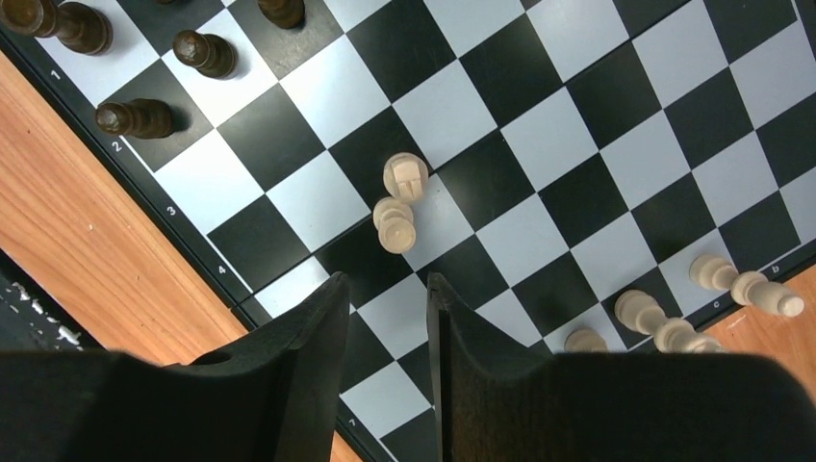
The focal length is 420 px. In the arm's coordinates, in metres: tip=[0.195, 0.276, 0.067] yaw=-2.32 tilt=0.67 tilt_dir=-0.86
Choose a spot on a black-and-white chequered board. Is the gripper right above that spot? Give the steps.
Black-and-white chequered board: pixel (604, 119)
Where the gripper would land: (384, 258)
Offset right in the image ≈ 0.092 m
Offset up in the image ≈ 0.058 m
Image right, in the arm's axes = (cos(yaw), sin(yaw)) = (cos(-2.32), sin(-2.32)) = (-0.681, -0.732)
Image up, in the arm's axes = (-sin(yaw), cos(yaw)) = (0.732, -0.681)
Move = offset right × image right + offset up × image up = 0.092 × (-0.681, -0.732) + 0.058 × (0.732, -0.681) = (-0.020, -0.107) m
Goal = tip + move = (0.195, 0.276) + (-0.020, -0.107) = (0.175, 0.169) m
Distance to move = √((-0.020)² + (-0.107)²) = 0.109 m
Lined up (within 0.02 m)? 0.109 ≥ 0.02, so no
